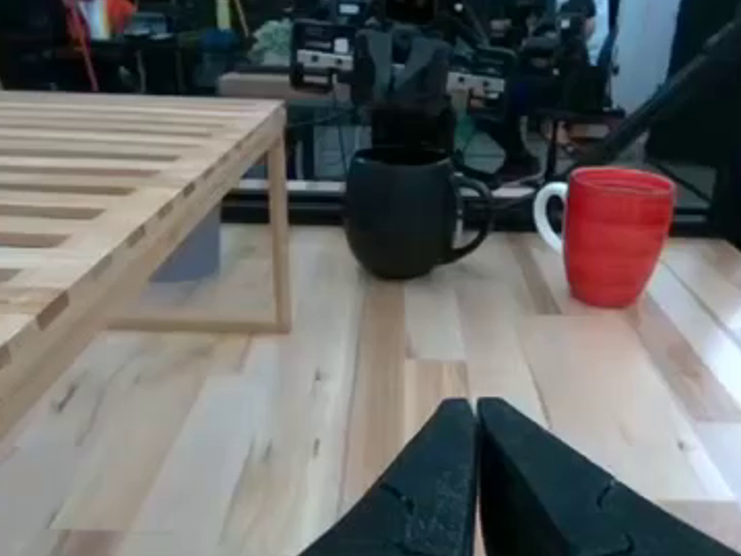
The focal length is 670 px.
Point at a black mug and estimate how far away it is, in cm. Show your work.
Position in the image: (401, 180)
Opposite edges: (419, 149), (419, 275)
Span in pixels = 275 - 149 = 126 px
True span ~ 11.5 cm
Distance = focal length * true span / span in pixels = 670 * 11.5 / 126 = 61.2 cm
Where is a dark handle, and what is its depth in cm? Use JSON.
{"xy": [461, 180], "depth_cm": 62.8}
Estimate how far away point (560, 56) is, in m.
2.51
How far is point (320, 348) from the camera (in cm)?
51.0
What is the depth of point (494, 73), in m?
0.57
